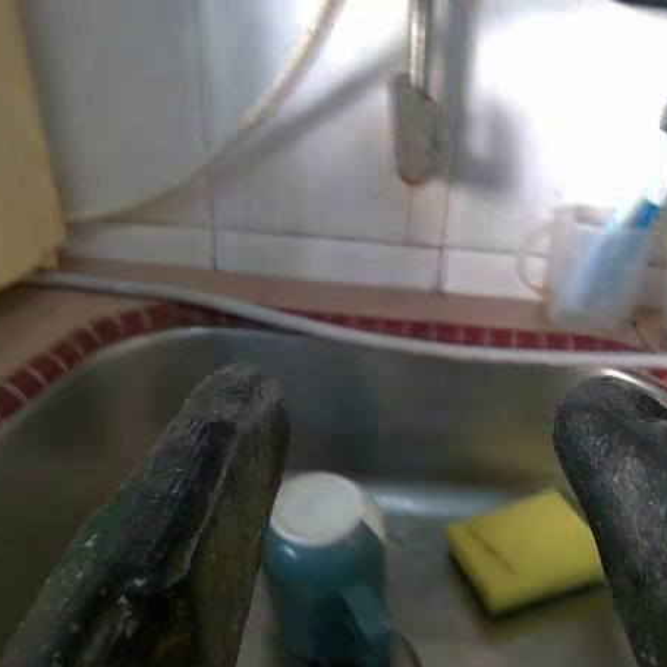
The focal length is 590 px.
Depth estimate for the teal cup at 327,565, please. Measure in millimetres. Maybe 322 mm.
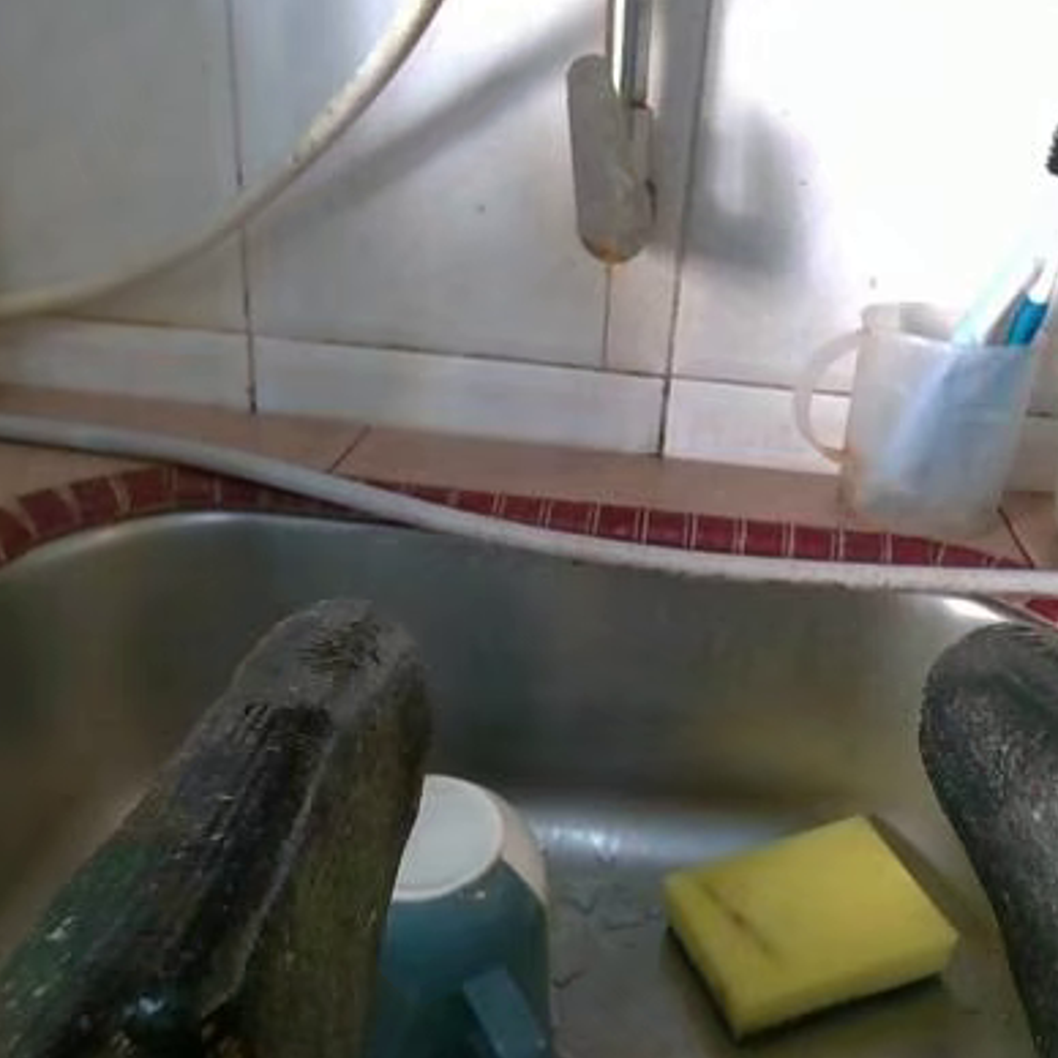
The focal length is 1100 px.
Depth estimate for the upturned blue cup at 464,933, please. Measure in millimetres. Maybe 334 mm.
